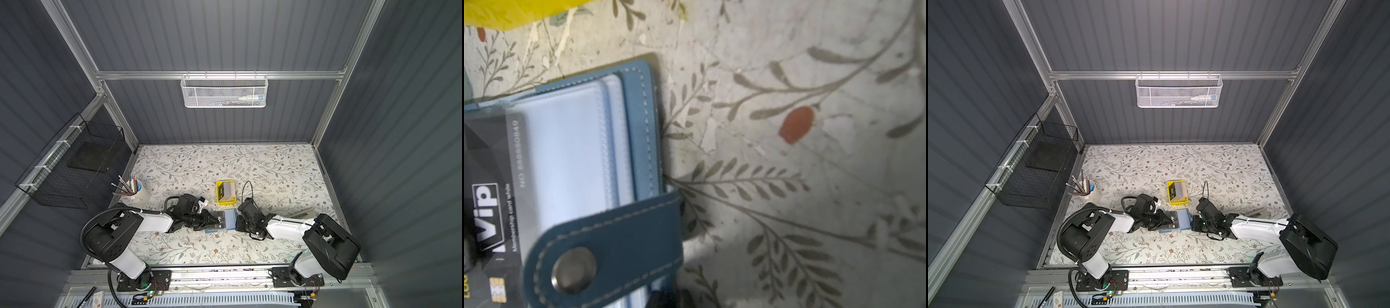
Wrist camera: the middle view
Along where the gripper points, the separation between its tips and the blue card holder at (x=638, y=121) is 2.4 cm.
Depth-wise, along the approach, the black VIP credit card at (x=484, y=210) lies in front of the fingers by 3.2 cm.
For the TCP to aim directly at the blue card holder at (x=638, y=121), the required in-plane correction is 1.3 cm to the left and 5.7 cm up.
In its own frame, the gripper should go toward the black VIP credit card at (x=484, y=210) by 8.5 cm to the left and 1.5 cm up.
